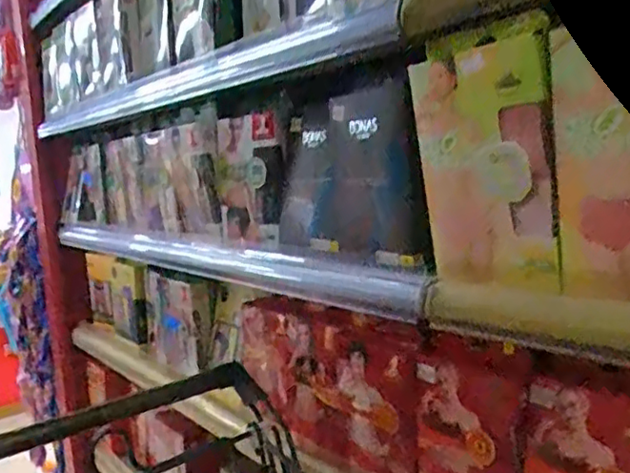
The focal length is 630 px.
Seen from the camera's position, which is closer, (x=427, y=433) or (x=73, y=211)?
(x=427, y=433)

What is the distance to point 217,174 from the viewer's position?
921 millimetres

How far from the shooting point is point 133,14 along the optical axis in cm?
117.7

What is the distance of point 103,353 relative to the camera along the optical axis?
1481 mm

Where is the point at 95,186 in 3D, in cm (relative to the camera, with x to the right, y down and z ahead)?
(-50.4, -11.5, 145.5)

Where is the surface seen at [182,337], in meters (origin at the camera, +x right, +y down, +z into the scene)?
(-0.230, 0.175, 1.100)

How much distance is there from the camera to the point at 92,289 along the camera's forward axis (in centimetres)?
151.8

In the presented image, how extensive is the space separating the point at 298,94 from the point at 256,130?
0.096m

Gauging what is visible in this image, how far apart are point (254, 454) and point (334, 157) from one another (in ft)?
1.231

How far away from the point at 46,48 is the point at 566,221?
1.507 meters

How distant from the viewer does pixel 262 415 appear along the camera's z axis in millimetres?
805

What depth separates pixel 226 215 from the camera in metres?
0.919

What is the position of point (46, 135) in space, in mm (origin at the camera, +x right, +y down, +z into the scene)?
(-647, -242, 1523)

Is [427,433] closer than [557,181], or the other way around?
[557,181]

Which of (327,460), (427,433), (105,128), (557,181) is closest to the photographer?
(557,181)

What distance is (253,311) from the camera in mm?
932

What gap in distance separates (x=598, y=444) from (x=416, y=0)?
0.389 meters

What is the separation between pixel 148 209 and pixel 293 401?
1.799ft

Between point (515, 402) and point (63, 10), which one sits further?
point (63, 10)

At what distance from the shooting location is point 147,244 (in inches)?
47.87

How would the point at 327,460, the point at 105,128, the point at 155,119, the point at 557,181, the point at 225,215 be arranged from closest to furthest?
the point at 557,181, the point at 327,460, the point at 225,215, the point at 155,119, the point at 105,128

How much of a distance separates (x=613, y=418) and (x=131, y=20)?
3.449 ft

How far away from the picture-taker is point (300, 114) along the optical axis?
2.646 ft
